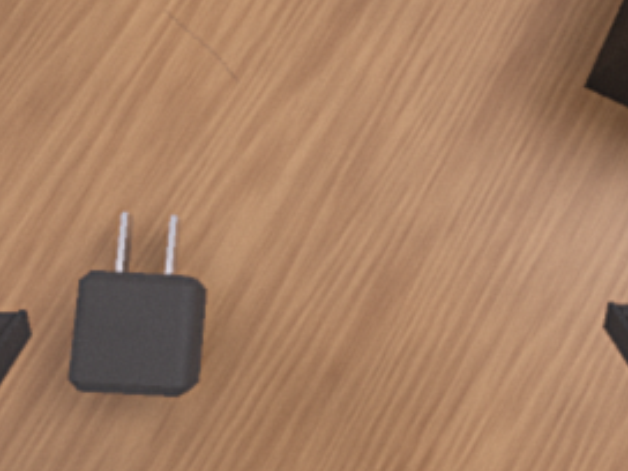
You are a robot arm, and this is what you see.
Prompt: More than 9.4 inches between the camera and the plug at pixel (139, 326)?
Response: No.

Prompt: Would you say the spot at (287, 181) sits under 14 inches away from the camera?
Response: Yes.

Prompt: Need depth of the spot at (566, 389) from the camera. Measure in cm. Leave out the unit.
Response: 19.3

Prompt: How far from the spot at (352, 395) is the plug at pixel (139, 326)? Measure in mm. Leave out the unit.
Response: 59

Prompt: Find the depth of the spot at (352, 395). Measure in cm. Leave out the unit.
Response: 19.4

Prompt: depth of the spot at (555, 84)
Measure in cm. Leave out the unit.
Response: 20.4

